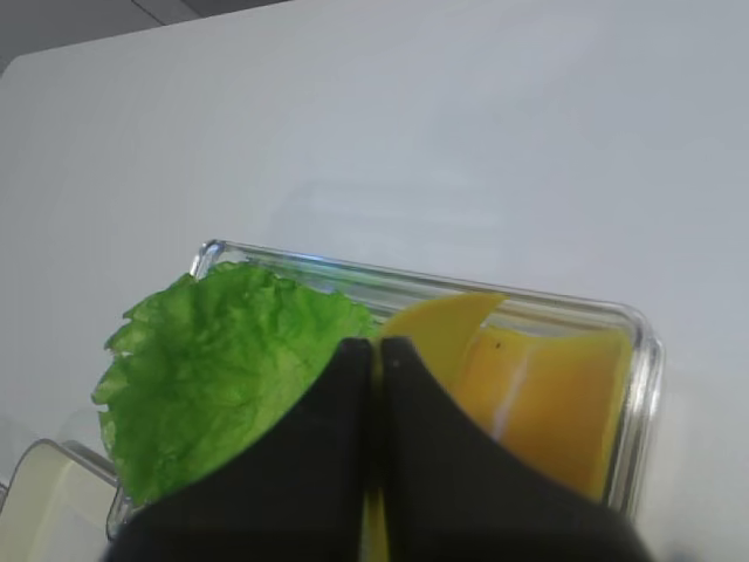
Query: Where's the frilly green lettuce leaf at [217, 368] relative to the claw, left or right?
Result: Left.
Query: How far must you still advance to be level with the frilly green lettuce leaf at [217, 368]?
Result: 11.7 centimetres.
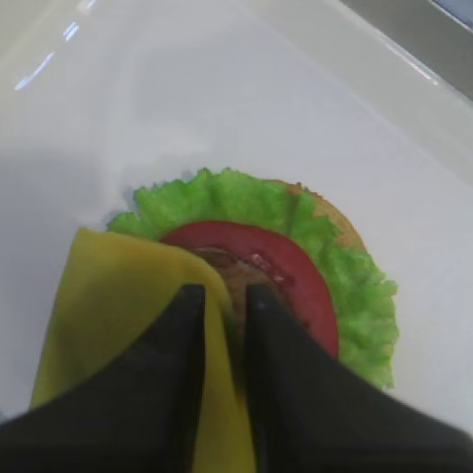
Query: Where's the red tomato slice relative to the claw, left or right?
Result: Right.
Query: How far must you still advance to be level with the red tomato slice?
Result: 4.4 centimetres.
